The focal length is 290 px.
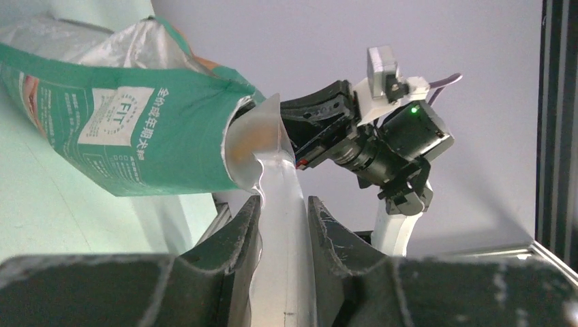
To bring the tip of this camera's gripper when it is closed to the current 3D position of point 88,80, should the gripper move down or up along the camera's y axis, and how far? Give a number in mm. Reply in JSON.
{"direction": "up", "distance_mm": 99}

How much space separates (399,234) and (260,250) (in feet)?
1.39

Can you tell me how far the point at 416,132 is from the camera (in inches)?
13.10

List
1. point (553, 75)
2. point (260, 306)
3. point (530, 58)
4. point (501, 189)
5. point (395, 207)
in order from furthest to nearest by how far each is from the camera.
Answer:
point (553, 75) > point (501, 189) > point (530, 58) > point (395, 207) > point (260, 306)

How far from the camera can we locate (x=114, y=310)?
0.099 feet

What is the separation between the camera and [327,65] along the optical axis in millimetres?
805

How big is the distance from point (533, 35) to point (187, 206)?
97.0 cm

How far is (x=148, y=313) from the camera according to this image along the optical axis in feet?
0.11

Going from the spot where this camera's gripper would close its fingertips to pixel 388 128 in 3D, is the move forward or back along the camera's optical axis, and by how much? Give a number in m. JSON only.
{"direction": "forward", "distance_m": 0.199}

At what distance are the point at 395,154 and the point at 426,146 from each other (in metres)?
0.04

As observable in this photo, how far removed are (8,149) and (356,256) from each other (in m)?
0.45

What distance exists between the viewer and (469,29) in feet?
2.44

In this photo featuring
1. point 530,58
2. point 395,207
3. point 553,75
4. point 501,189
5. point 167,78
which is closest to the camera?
point 167,78

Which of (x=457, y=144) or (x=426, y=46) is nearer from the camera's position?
(x=426, y=46)

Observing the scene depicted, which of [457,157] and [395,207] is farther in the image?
[457,157]

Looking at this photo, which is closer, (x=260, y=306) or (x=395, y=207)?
(x=260, y=306)

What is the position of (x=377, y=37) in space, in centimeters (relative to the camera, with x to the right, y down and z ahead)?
(22.9, -33.4, 77.0)

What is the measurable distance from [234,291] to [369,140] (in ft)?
1.02

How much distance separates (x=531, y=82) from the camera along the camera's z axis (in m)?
0.77

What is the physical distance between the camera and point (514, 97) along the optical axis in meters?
0.78

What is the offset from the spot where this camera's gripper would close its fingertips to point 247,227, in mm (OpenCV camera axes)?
(-12, 4, -52)

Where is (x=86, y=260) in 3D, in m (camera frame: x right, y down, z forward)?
(-0.024, 0.011, 0.034)

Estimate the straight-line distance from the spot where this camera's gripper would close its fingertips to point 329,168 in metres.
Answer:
0.76

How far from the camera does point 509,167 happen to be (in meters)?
0.84

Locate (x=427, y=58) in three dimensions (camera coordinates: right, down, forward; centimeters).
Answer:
(36.1, -28.0, 77.4)

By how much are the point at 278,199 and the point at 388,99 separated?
20.8 cm

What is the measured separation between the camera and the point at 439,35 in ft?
2.47
